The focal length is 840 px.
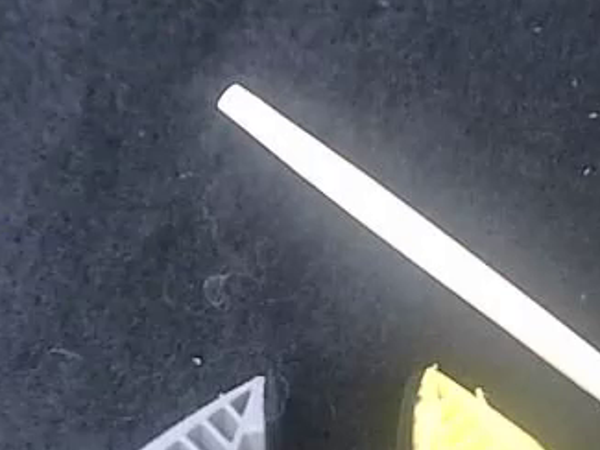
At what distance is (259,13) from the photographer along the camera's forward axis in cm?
12.4

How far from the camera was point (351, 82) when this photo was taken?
0.405 ft

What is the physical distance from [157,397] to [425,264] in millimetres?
45

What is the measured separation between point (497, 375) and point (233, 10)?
0.07 metres

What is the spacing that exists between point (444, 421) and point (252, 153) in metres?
0.05

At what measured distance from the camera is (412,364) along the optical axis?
124 millimetres

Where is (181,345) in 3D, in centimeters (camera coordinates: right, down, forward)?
(-1.8, 1.8, 12.6)

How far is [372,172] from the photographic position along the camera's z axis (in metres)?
0.12

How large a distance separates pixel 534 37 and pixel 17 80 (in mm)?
75

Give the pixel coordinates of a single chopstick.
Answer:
(530, 321)

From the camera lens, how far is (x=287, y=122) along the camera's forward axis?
0.12 meters

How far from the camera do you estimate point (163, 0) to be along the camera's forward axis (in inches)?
4.89

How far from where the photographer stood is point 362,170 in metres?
0.12

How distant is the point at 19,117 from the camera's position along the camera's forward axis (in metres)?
0.13

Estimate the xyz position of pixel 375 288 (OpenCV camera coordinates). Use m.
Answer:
(0.011, 0.009, 0.124)
